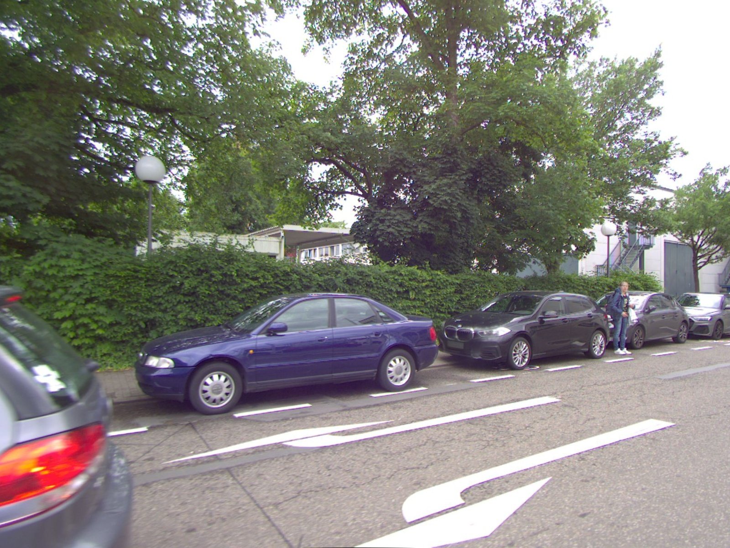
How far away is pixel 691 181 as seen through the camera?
2584 centimetres

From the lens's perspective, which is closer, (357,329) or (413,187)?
(357,329)

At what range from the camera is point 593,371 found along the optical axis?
8048 millimetres

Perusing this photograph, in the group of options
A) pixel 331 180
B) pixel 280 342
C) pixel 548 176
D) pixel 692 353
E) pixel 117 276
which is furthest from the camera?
pixel 331 180

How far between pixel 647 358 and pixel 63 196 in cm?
1253

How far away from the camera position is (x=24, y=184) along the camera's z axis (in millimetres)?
7726

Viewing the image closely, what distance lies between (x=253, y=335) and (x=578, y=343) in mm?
7614

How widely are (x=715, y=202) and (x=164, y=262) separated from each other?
28552mm

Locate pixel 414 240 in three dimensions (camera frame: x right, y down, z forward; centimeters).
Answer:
(149, -95, 1353)

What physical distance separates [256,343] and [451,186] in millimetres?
7663

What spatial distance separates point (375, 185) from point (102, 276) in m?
10.0

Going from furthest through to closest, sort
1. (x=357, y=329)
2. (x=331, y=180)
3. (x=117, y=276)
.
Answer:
(x=331, y=180) > (x=117, y=276) > (x=357, y=329)

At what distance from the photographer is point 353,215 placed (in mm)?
13213

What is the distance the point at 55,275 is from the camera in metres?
7.47

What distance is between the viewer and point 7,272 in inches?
282

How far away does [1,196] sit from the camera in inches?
287

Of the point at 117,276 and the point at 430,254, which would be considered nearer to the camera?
the point at 117,276

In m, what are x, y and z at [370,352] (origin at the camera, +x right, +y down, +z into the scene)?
(0.08, 1.08, 6.42)

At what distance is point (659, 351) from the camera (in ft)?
34.2

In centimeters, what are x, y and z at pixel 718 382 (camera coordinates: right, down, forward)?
(546, 161, 697)

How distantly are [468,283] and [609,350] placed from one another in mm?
3853

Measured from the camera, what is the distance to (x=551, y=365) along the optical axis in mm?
8654
